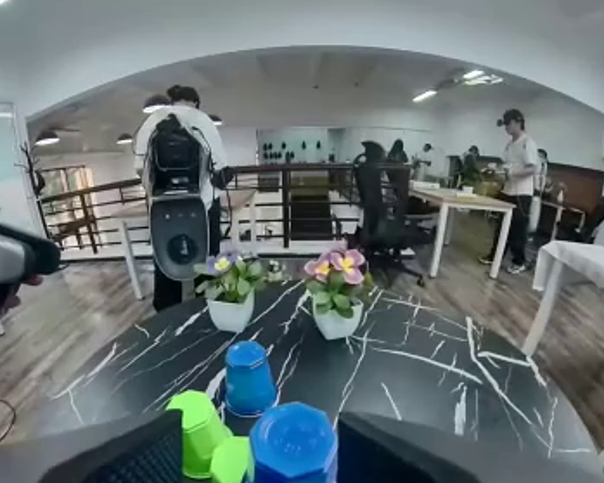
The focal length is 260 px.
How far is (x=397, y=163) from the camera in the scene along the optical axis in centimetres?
259.3

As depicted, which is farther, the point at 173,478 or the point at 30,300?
the point at 30,300

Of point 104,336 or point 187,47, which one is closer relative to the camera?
point 104,336

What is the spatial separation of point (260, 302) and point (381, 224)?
1725 millimetres

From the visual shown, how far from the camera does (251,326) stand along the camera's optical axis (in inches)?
18.38

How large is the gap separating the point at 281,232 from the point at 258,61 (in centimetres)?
275.1

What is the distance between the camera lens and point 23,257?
10.4 centimetres

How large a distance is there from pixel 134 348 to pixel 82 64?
341.2cm

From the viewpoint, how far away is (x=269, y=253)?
2.826m

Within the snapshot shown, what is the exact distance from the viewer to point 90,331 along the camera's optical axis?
1.478 metres

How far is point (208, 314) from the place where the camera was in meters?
0.504

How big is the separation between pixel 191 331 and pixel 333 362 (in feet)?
0.871

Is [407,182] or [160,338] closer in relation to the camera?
[160,338]

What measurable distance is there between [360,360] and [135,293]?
2215 millimetres

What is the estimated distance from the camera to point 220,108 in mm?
4318

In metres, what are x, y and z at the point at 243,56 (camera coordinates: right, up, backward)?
(-0.506, 1.814, -2.299)

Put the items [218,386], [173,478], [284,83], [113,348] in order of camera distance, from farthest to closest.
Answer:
[284,83], [113,348], [218,386], [173,478]

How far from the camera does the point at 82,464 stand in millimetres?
34

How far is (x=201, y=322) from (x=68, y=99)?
350.3 centimetres

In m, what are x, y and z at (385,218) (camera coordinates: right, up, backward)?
(0.664, 0.187, -2.113)

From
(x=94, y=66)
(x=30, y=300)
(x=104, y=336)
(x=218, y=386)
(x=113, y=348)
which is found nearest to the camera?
(x=218, y=386)

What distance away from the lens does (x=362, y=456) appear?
66 mm

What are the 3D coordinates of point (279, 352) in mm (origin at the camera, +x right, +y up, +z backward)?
(-34, -179, -400)
